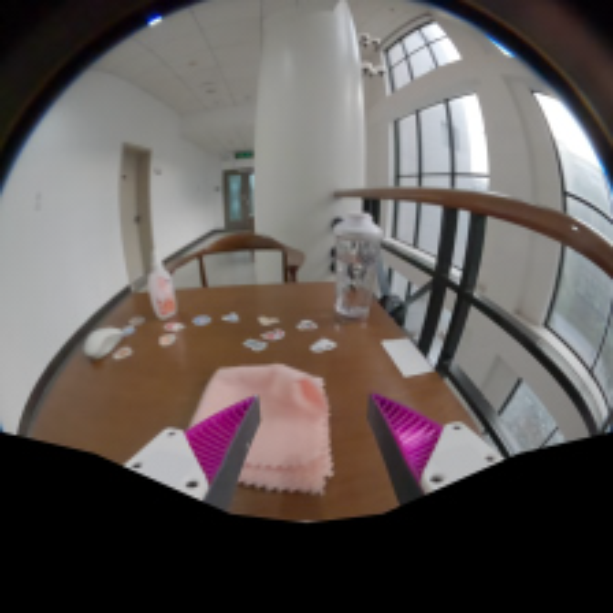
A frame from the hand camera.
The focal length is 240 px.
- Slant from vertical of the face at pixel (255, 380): 56°
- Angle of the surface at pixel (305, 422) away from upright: 79°
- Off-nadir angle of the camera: 64°
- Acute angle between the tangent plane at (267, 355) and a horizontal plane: 0°
